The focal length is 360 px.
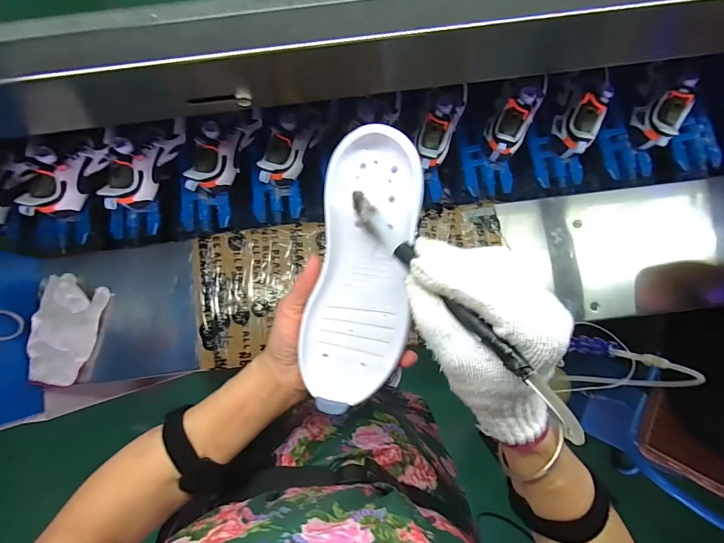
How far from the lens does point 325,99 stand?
695 millimetres

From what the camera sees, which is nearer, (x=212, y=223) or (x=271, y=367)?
(x=271, y=367)

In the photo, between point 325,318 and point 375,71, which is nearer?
point 325,318

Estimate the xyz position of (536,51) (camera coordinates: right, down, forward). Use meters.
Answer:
(0.352, -0.444, 0.729)

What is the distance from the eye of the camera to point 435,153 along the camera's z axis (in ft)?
2.079

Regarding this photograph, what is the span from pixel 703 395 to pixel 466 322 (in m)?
0.839

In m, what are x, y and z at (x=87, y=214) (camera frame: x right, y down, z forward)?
(-0.533, -0.112, 0.702)

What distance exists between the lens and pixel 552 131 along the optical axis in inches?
27.67

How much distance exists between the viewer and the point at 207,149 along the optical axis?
0.630 m

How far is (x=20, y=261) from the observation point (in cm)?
66.6

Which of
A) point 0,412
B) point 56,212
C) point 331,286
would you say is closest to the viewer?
point 331,286

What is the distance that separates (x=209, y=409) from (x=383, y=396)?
1.574ft

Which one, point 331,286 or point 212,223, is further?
point 212,223

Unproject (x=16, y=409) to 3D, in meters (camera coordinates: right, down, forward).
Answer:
(-0.571, 0.229, 0.598)

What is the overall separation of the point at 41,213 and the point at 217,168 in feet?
1.078

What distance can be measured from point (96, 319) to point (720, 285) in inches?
56.78

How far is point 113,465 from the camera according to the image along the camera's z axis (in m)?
0.319

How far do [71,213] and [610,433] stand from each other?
1.318 m

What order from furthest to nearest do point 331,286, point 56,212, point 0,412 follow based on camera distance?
point 56,212 → point 0,412 → point 331,286

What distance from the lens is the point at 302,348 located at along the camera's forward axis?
30.8 cm

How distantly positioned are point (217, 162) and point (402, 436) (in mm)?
544

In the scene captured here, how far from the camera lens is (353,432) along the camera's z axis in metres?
0.393

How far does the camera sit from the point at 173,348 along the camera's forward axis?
1.000 m
